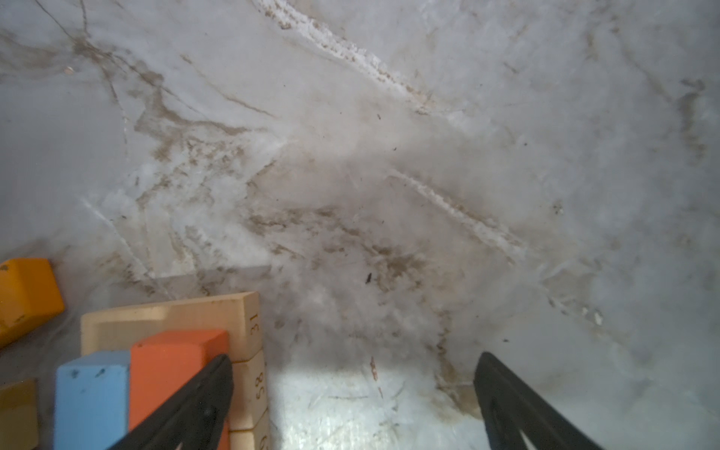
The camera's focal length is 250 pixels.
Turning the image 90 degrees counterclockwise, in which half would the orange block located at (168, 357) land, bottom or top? Bottom
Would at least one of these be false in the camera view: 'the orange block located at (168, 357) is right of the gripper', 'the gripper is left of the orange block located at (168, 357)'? Yes
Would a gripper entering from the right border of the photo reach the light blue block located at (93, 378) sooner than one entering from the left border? No
